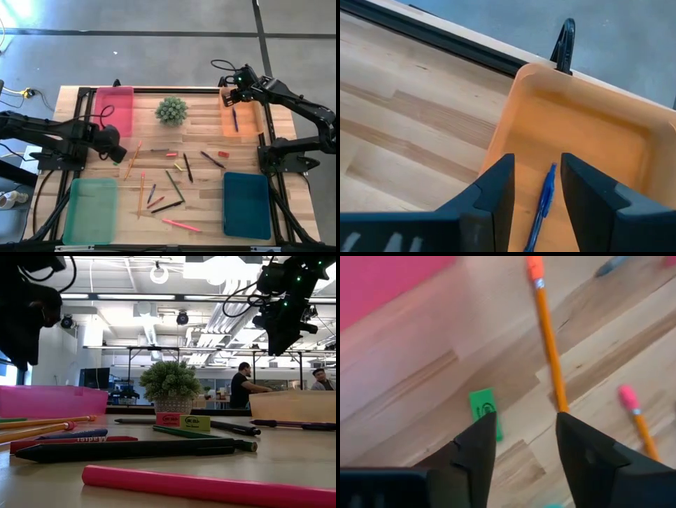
In the left-right direction, the orange bin at <593, 136> is displaced from the claw by 83 mm to the right.
The in-plane displacement between the gripper axis and the blue pen at <543, 201> amounts to 18 mm to the right and 122 mm down.
The fingertips would draw level with the blue pen at <543, 201> after a forward move of 121 mm.
The remaining forward travel before the fingers are even with the orange bin at <593, 136> is 173 mm.
